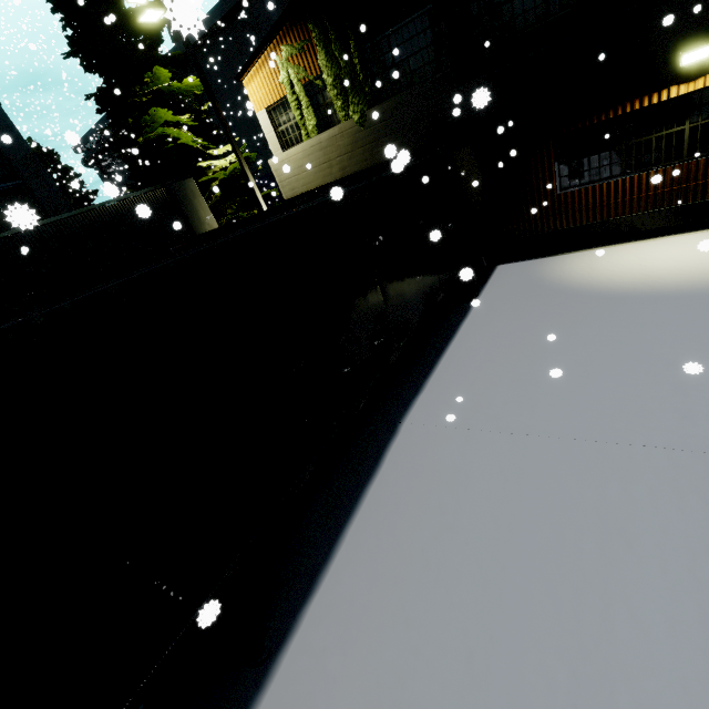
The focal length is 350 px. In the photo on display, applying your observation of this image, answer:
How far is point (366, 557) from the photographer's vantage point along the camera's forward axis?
4.29m

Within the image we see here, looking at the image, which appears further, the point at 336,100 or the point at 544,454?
the point at 336,100

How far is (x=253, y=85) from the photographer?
12.5 metres

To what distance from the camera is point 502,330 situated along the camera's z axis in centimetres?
784

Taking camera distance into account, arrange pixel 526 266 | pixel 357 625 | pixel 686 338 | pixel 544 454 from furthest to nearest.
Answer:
pixel 526 266 → pixel 686 338 → pixel 544 454 → pixel 357 625

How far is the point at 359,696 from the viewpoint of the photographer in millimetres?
3219

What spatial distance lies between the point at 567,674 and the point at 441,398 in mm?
3912

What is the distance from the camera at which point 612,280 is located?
8312mm

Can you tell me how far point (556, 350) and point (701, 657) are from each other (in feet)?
15.2

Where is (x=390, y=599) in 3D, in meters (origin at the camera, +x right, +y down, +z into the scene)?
(0.39, 2.63, 3.80)

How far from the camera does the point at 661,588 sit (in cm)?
310

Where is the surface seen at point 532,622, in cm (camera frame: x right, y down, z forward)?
(161, 243, 322)

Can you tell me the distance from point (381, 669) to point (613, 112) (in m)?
12.1

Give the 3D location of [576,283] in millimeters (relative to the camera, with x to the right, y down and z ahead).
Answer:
(5522, -1776, 8812)

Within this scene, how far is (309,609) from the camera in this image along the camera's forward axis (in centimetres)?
401

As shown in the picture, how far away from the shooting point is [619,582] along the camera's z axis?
3.23 meters

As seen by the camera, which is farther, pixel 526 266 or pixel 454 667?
pixel 526 266

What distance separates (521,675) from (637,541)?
1.69 meters

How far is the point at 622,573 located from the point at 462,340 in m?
5.28

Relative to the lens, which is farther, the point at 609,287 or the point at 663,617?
the point at 609,287

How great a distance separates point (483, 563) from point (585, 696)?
119 centimetres

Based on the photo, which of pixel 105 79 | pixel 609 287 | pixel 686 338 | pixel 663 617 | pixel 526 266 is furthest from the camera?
pixel 105 79

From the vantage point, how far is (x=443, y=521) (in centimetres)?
433
